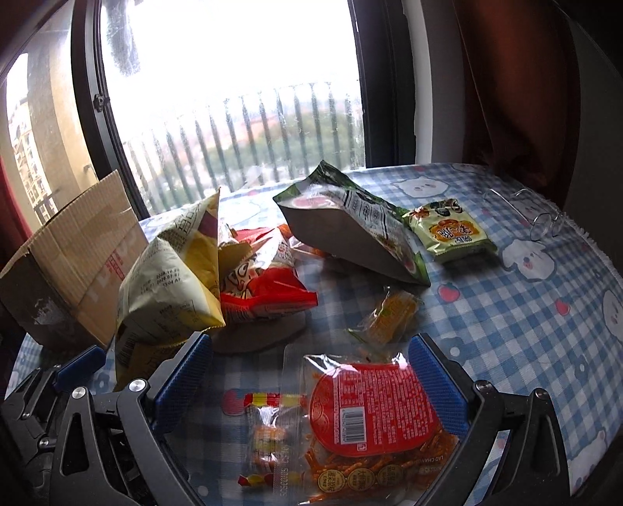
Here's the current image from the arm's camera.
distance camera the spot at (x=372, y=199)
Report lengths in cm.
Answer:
29.4 cm
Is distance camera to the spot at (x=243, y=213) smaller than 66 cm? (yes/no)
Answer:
Yes
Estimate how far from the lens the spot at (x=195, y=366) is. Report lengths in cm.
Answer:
9.0 cm
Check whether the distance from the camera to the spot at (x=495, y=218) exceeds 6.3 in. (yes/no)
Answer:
Yes
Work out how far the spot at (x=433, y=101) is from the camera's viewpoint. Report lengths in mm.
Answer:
397 mm
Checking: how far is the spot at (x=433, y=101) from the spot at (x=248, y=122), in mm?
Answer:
1694 mm
